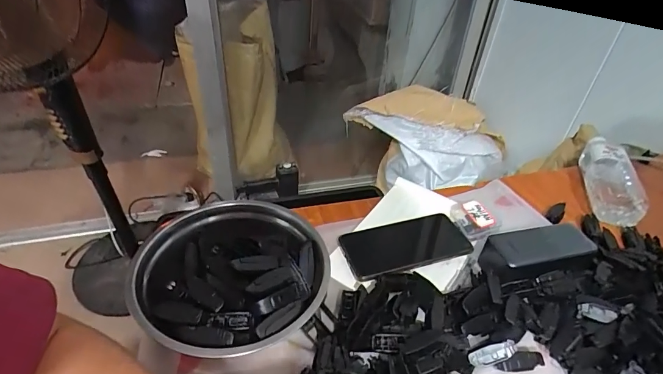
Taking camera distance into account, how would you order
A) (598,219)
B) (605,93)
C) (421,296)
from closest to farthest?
1. (421,296)
2. (598,219)
3. (605,93)

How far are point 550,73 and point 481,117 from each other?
415 mm

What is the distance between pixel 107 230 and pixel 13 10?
0.709 metres

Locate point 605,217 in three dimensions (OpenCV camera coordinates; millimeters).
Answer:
(405, 45, 561)

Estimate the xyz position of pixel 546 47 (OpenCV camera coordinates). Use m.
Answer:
(0.689, -0.445, 1.218)

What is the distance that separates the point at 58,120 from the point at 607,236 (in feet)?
3.240

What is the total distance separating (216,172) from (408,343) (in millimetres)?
1293

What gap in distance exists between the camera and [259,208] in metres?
0.478

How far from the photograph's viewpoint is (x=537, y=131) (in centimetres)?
149.7

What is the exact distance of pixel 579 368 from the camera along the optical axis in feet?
1.264

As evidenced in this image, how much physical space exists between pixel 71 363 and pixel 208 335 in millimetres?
120

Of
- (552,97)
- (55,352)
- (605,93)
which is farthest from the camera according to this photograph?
(552,97)

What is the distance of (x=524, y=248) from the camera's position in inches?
18.25

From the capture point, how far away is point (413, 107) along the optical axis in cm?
111.8

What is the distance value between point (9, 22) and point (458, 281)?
819 millimetres

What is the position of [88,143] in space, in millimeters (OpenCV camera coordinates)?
(-551, -99, 848)

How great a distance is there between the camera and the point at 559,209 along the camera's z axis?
56.9 cm

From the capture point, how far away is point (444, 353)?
14.40 inches

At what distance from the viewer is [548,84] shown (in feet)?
4.436

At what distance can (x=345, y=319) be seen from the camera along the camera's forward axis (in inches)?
15.93

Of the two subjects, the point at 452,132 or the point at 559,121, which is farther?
the point at 559,121

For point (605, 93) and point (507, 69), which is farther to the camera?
point (507, 69)

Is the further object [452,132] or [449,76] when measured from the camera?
[449,76]
